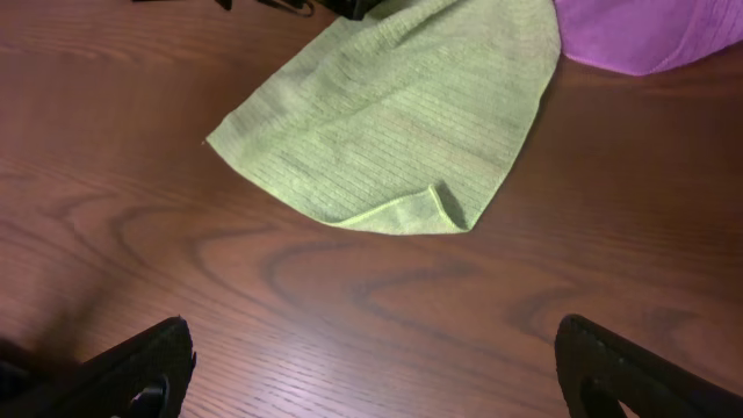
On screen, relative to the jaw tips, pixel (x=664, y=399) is lower.
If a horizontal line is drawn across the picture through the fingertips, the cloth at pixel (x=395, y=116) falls above it.
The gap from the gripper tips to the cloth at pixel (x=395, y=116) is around 30.7 cm.
